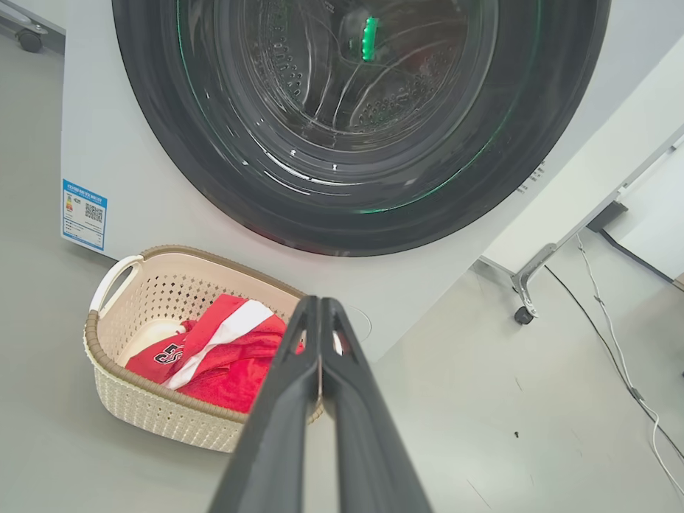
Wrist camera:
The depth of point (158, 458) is 15.2 in.
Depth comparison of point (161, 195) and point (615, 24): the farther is point (161, 195).
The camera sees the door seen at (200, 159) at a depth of 17.3 in.
